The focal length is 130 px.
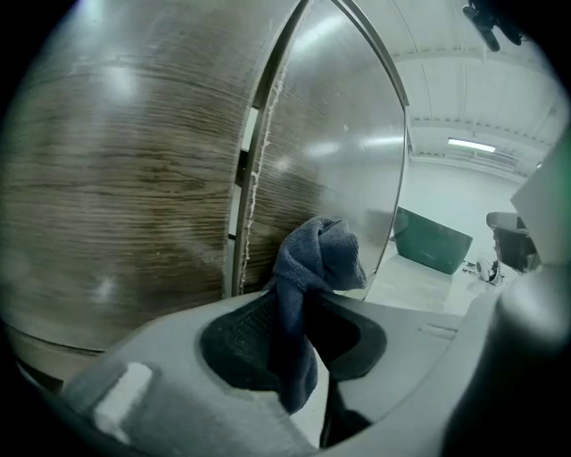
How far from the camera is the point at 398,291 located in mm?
664

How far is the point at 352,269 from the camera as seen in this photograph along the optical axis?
0.109m

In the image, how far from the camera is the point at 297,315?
9.3cm

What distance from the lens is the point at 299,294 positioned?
0.309ft

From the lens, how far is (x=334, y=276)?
0.366 feet

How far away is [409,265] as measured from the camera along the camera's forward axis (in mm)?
1159

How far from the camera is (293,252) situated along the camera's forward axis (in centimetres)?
10.4

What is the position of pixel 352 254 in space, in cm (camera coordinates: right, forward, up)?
(5.7, 10.8, -2.6)

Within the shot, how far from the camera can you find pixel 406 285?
73.7 centimetres

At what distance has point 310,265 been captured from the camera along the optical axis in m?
0.102
